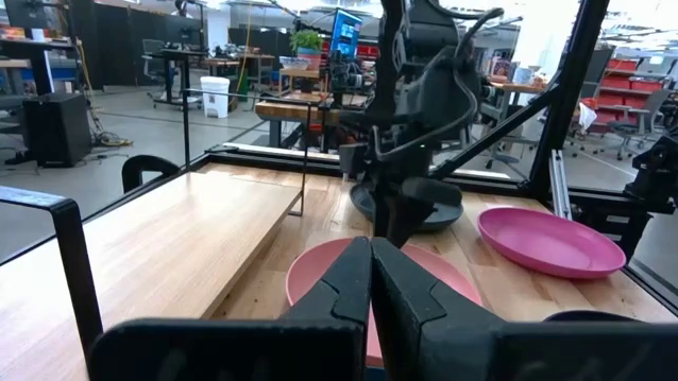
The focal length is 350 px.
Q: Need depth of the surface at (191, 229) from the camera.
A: ~403 millimeters
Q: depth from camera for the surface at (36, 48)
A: ~3517 millimeters
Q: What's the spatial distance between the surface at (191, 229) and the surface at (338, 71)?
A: ~1621 millimeters
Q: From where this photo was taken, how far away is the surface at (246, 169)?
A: ~773 millimeters
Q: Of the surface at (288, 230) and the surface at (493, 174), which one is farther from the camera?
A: the surface at (493, 174)
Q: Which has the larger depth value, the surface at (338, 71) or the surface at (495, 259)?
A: the surface at (338, 71)
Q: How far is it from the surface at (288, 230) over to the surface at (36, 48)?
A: ~4519 millimeters
